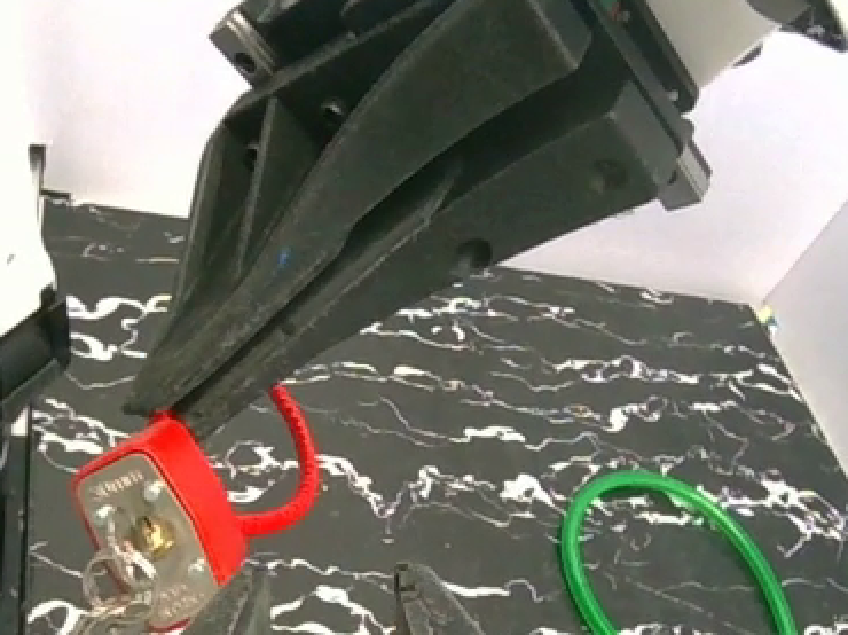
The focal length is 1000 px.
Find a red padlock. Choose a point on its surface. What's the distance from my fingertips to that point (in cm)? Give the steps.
Where the fingertips would meet: pixel (330, 585), depth ≈ 14.9 cm
Red padlock: pixel (150, 494), depth ≈ 17.3 cm
Forward = object depth - fingertip depth = 17.3 - 14.9 = 2.4 cm
Right of the fingertips ≈ -3.2 cm
Down from the fingertips ≈ -1.3 cm
Total distance = sqrt(forward^2 + right^2 + down^2) = sqrt(2.4^2 + (-3.2)^2 + (-1.3)^2) = 4.2 cm
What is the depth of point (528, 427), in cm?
79.0
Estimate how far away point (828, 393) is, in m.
0.946
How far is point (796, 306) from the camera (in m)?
1.001
